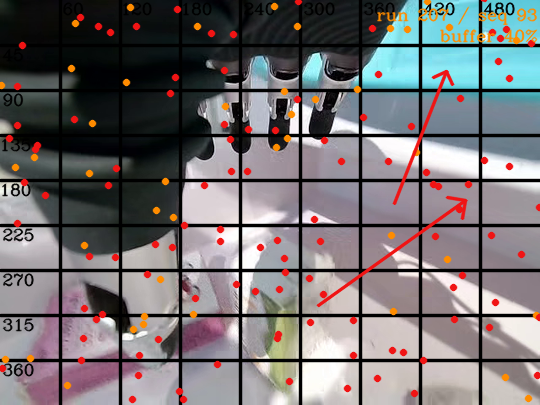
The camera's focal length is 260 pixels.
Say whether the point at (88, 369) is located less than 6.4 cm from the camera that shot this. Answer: No
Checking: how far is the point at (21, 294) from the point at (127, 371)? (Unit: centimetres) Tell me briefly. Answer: 10.2 cm or so.
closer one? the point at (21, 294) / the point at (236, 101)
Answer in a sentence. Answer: I'd say the point at (236, 101).
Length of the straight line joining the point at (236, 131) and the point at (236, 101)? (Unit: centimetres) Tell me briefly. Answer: Just about 2.1 cm.
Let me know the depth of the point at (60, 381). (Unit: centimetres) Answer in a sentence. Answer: It's 15.1 cm away.
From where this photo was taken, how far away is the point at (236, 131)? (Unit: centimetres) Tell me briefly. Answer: Estimated at 16.0 cm.
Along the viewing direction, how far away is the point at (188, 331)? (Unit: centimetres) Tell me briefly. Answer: Maybe 17.7 cm.
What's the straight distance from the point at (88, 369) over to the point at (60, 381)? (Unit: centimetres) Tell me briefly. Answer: Estimated: 1.5 cm.
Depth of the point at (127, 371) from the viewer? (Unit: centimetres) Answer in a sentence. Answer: It's roughly 17.0 cm from the lens.
